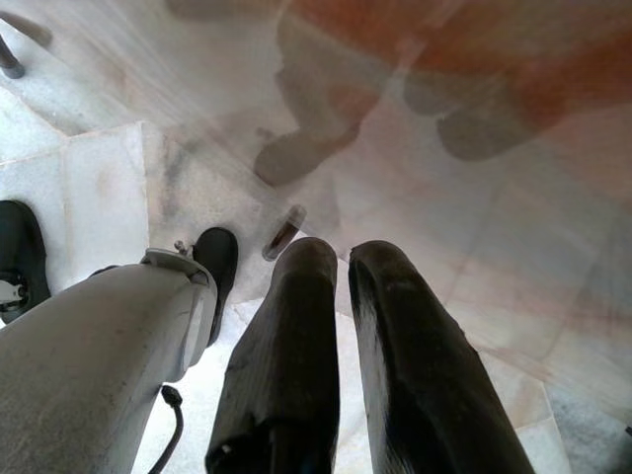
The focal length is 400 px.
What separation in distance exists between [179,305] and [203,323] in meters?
0.14

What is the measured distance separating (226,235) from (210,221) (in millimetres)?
39

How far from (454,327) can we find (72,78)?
0.72 metres

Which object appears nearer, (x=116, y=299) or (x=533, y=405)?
(x=116, y=299)

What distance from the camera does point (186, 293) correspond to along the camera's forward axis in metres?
0.28

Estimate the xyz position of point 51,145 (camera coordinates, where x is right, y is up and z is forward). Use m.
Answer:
(-0.411, 0.133, 0.620)

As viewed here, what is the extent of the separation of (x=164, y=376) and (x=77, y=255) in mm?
500

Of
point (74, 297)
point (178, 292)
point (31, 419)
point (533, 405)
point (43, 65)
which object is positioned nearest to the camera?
point (31, 419)

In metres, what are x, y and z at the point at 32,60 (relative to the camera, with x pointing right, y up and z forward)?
(-0.432, 0.260, 0.607)

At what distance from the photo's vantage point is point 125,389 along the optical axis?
0.16 meters

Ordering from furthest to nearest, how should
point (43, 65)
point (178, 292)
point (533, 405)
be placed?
point (533, 405), point (43, 65), point (178, 292)

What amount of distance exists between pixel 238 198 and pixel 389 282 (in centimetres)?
60.5

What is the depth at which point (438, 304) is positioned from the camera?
7.8 centimetres

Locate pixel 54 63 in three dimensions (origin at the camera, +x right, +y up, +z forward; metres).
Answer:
(-0.402, 0.258, 0.614)

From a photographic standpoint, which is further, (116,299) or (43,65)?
(43,65)

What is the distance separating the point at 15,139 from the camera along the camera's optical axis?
0.61 m

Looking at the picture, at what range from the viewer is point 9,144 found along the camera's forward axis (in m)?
0.61

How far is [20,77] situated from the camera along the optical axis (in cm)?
60.8

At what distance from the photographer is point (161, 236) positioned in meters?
0.65

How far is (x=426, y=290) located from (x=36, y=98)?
0.73 metres

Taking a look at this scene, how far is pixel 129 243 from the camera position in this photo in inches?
25.33

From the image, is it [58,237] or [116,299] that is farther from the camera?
[58,237]

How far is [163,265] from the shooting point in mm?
297
